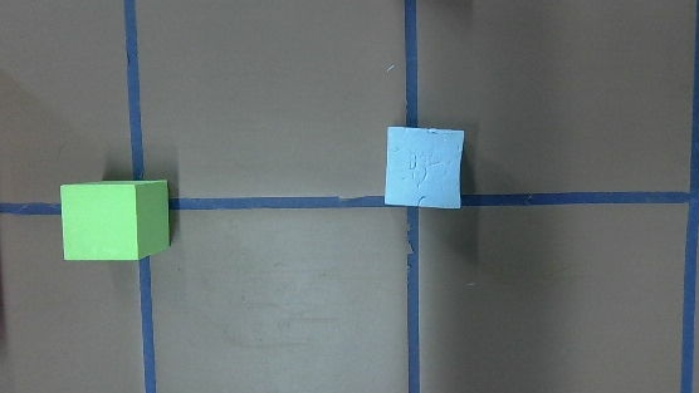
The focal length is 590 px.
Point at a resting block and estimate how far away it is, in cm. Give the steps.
Position in the image: (115, 220)
Edges: (115, 182), (115, 259)
Apparent span = 259 − 182 = 77 px
True span ≈ 5.9 cm
Depth = focal length × true span / apparent span = 590 × 5.9 / 77 = 45.2 cm
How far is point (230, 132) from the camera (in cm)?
50.5
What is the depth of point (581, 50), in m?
0.485
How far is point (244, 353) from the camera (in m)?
0.527
